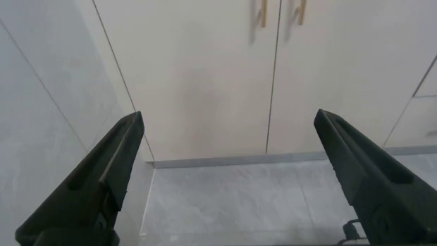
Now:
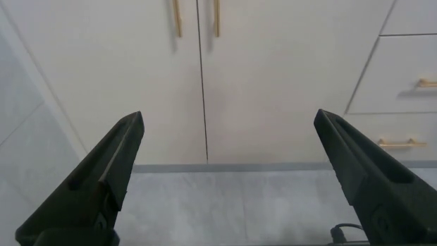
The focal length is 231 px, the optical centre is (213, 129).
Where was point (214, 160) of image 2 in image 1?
[271, 150]
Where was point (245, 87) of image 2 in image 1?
[314, 75]
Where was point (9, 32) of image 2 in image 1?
[95, 31]
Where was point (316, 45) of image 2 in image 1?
[389, 29]
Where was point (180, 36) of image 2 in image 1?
[263, 26]
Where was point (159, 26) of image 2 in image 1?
[242, 17]
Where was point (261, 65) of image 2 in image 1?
[333, 52]
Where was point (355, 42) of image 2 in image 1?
[429, 23]
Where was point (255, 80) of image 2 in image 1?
[325, 67]
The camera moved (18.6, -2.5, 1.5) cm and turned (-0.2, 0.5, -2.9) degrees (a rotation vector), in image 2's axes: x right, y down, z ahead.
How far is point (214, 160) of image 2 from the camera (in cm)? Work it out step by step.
Same point in image 1: (271, 150)
Lens distortion: small
With the camera's turn undone = (271, 150) rotated by (0.2, -0.5, 2.9) degrees = (268, 152)
Shift in x = 268 - 214 = 54 px
Pixels from centre = 268 - 213 = 55 px
Depth = (focal length × move right - pixels from centre × move ahead) / shift = (231 × 18.6 - 55 × 1.5) / 54 = (4296.6 - 82.5) / 54 = 4214.1 / 54 = 78.0 cm
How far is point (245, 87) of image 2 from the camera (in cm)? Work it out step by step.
Same point in image 1: (314, 75)
Lens distortion: small
With the camera's turn undone = (314, 75) rotated by (0.2, -0.5, 2.9) degrees = (314, 79)
Shift in x = 314 - 245 = 69 px
Pixels from centre = 314 - 213 = 101 px
Depth = (focal length × move right - pixels from centre × move ahead) / shift = (231 × 18.6 - 101 × 1.5) / 69 = (4296.6 - 151.5) / 69 = 4145.1 / 69 = 60.1 cm
